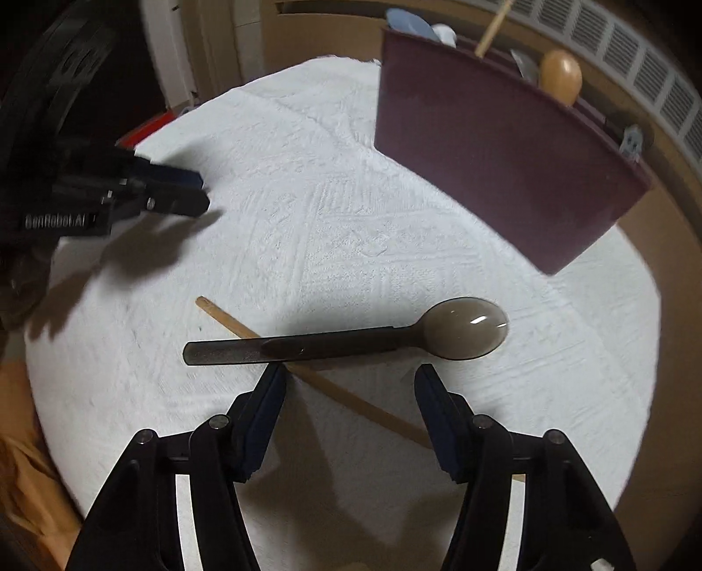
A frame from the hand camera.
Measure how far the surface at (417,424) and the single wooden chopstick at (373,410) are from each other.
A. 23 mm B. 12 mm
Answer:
A
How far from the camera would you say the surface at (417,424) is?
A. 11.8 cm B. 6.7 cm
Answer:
A
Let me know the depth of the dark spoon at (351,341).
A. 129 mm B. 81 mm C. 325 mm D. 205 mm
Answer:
A
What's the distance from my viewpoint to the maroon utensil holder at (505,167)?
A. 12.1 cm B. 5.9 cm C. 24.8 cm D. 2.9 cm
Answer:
A
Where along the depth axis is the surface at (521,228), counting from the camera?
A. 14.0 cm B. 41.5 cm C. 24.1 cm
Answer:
A
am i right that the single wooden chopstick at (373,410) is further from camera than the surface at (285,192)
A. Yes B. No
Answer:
B
